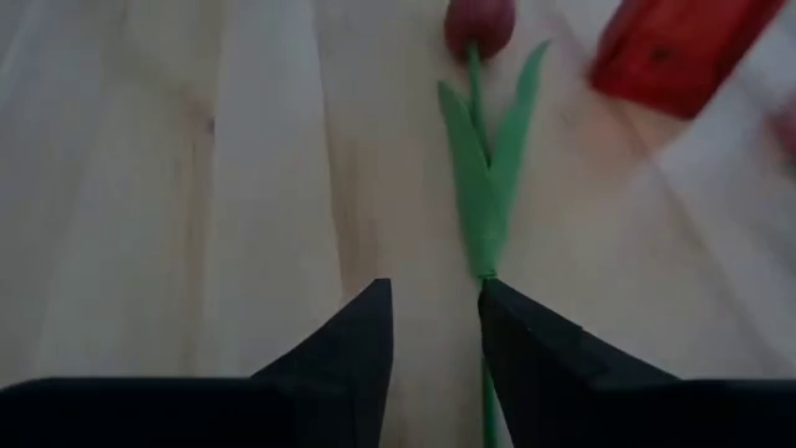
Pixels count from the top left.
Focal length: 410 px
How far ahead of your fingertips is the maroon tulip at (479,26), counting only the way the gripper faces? 0.107 meters
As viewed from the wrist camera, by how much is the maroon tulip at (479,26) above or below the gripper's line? 0.076 meters up
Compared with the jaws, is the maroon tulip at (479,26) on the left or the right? Right
